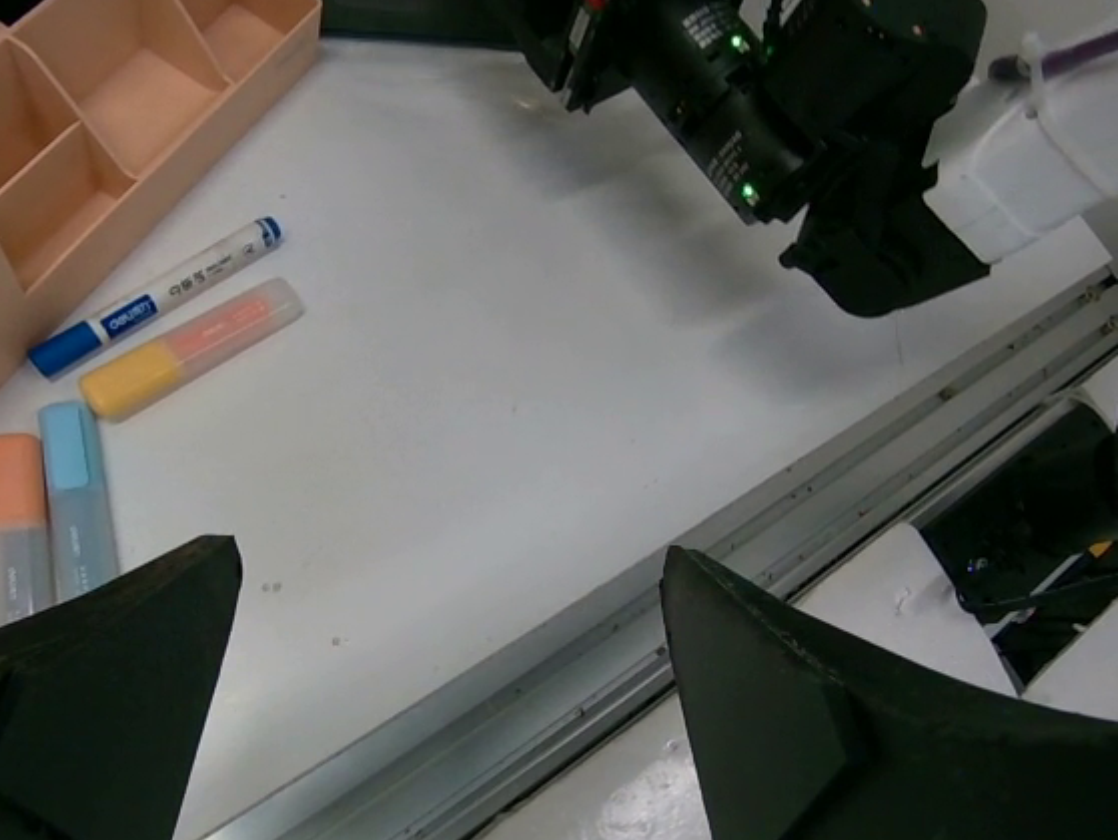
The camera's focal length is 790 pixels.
Prompt: To slip past the blue-capped highlighter @ 83,542 without contact, should the gripper travel along the left or right part of the frame?
Response: right

Prompt: Turning the camera which way, left or right, would succeed in moving the blue-capped highlighter @ 83,542 toward the centre of the frame?
Response: left

